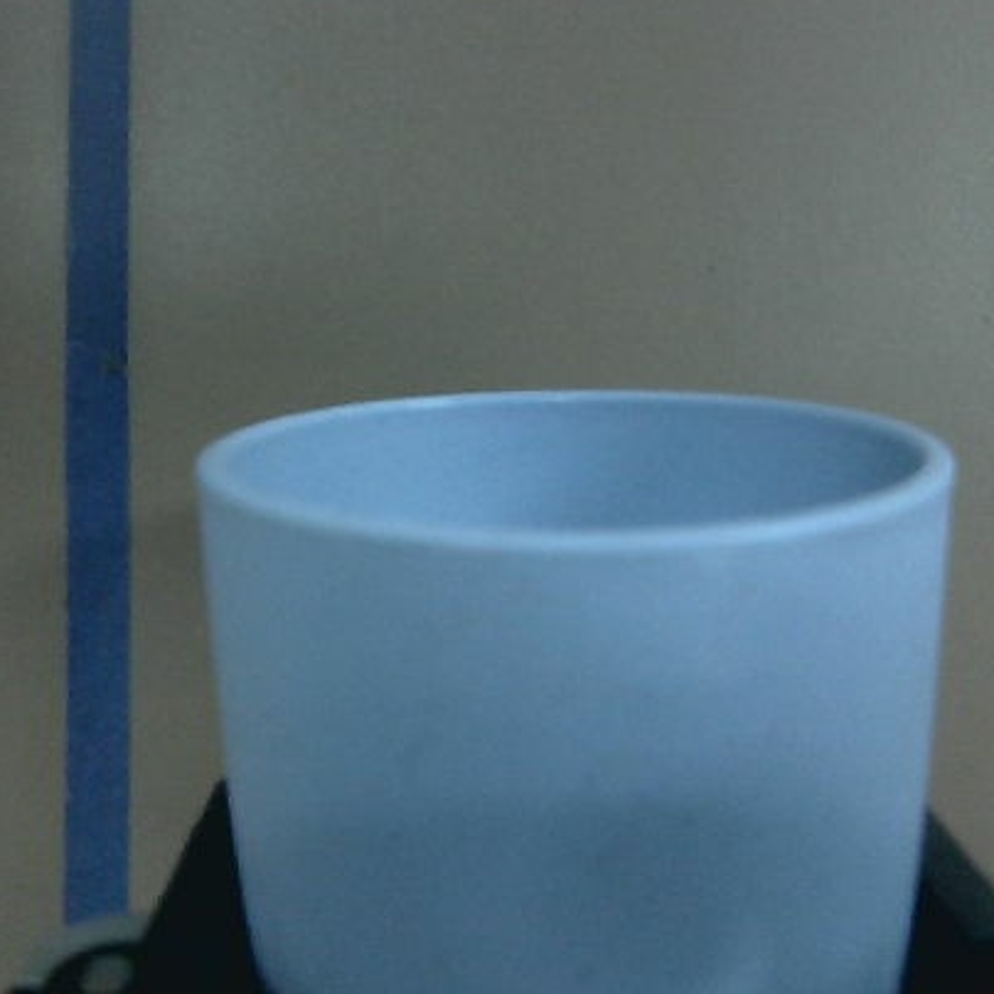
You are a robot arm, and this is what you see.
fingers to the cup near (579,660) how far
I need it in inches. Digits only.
1.9
